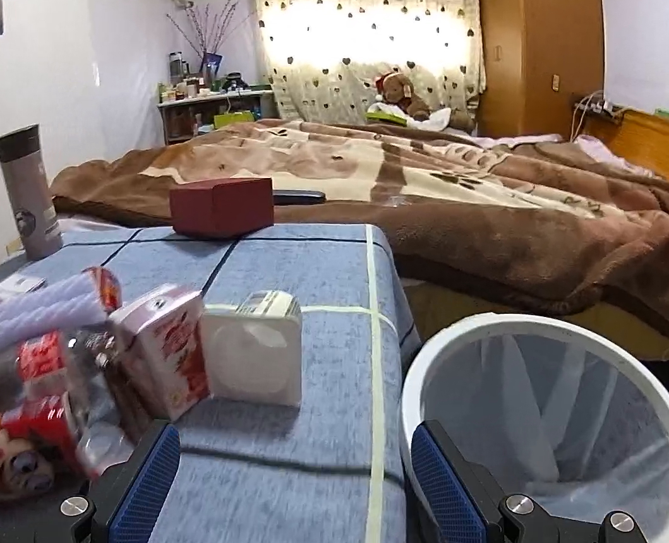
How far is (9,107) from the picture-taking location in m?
1.019

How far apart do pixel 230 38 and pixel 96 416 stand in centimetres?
286.5

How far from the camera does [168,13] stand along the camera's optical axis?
7.027 ft

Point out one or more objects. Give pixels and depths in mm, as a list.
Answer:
- bin (548, 416): 325 mm

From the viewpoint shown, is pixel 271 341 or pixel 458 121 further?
pixel 458 121

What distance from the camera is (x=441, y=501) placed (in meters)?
0.084

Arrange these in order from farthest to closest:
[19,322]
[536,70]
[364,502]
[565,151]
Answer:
[536,70]
[565,151]
[19,322]
[364,502]

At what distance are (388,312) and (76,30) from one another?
6.621 feet

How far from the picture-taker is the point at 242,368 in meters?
0.225

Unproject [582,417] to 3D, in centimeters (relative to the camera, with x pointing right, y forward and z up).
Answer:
(24.2, 29.8, -12.6)

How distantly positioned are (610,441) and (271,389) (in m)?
0.309

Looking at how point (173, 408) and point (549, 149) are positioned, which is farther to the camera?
point (549, 149)

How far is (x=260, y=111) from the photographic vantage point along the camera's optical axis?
7.587 ft

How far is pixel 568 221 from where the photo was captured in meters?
0.688

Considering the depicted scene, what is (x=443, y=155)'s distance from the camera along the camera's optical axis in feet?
4.098

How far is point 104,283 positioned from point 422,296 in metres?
0.517

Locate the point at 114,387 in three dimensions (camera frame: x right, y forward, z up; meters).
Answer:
(-0.130, 0.197, -0.066)

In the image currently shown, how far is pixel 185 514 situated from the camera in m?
0.156
